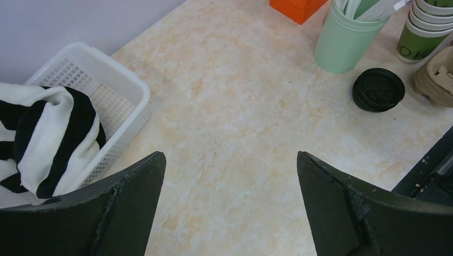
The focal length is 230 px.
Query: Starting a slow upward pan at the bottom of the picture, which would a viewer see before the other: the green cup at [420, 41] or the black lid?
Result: the black lid
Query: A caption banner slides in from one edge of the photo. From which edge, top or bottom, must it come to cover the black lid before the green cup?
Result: bottom
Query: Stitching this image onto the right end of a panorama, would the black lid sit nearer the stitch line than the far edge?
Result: no
